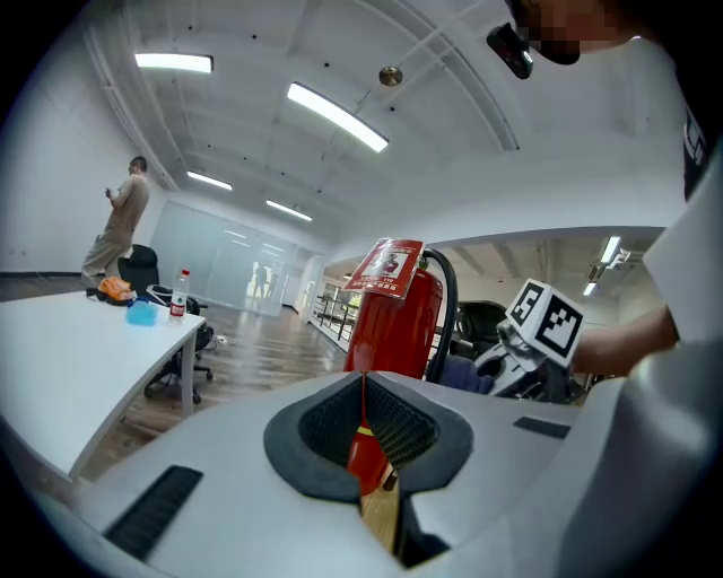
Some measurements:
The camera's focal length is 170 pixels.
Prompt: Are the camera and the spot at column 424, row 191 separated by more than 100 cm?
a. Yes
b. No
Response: a

